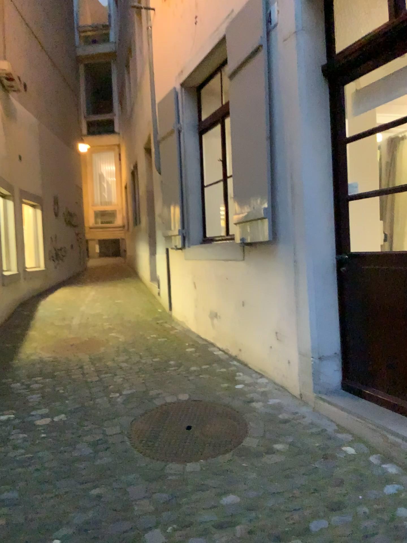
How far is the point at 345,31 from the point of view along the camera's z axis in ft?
11.1

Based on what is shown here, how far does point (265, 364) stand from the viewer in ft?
11.6

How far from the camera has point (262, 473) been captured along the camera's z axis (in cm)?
229

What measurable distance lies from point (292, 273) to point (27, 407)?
205 centimetres

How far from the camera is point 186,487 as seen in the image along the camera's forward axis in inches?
86.3

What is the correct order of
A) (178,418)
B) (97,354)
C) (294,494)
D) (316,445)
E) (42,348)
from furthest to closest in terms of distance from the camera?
(42,348), (97,354), (178,418), (316,445), (294,494)

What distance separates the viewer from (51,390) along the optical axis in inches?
135

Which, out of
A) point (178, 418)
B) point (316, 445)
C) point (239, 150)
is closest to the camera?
point (316, 445)

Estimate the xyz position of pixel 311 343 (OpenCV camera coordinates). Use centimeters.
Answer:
(73, 53, 304)

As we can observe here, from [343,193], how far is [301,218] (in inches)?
12.8

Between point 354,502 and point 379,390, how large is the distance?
33.3 inches

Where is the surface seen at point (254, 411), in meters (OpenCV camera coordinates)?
(0.34, 0.96, 2.96)

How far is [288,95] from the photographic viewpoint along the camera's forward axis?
2.95 meters

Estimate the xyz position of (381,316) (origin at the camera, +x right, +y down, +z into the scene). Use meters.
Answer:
(1.07, 0.30, 2.69)

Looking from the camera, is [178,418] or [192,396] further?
[192,396]

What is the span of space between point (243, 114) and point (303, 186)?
0.95 meters

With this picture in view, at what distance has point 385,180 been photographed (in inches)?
131

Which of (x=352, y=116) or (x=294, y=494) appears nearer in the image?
(x=294, y=494)

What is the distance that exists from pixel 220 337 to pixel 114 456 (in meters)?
2.01

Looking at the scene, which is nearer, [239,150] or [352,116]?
[352,116]

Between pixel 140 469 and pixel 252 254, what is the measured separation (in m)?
1.81

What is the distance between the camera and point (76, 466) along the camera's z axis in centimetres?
241

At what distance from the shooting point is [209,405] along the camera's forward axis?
3084 millimetres
